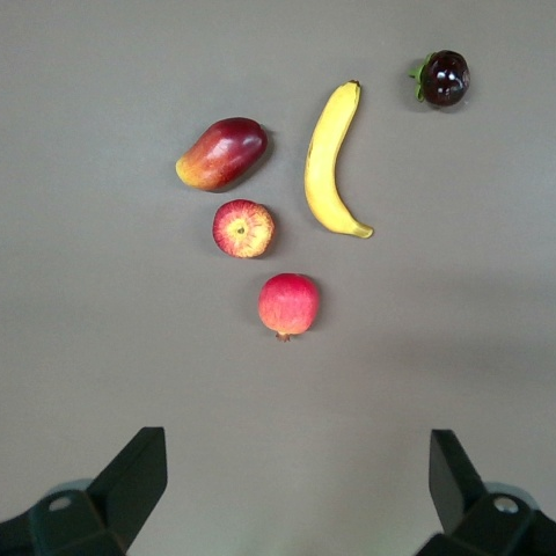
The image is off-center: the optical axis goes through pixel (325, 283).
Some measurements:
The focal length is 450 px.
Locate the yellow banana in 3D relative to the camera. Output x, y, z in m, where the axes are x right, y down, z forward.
(0.003, -0.093, 0.560)
